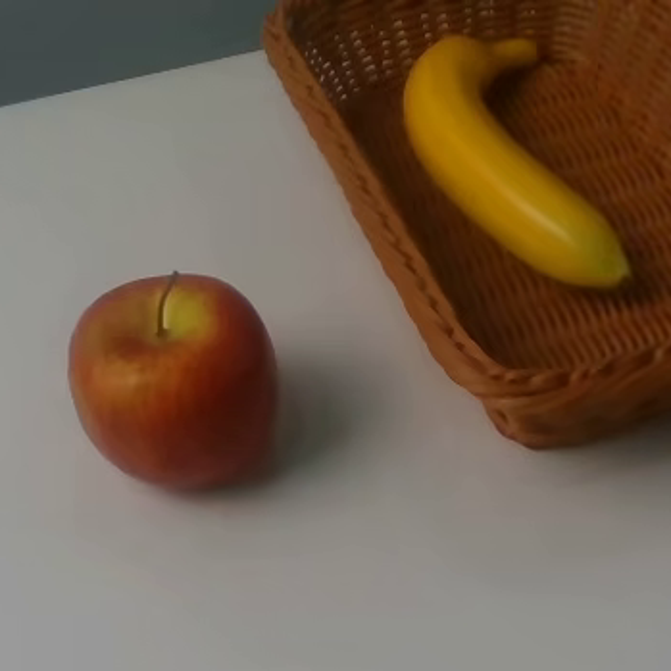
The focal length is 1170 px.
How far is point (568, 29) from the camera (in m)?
0.622
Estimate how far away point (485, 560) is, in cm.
45.3
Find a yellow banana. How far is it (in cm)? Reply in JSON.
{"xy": [508, 158], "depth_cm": 52.7}
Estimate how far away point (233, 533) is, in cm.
46.3
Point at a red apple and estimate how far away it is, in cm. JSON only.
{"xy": [172, 381], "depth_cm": 42.5}
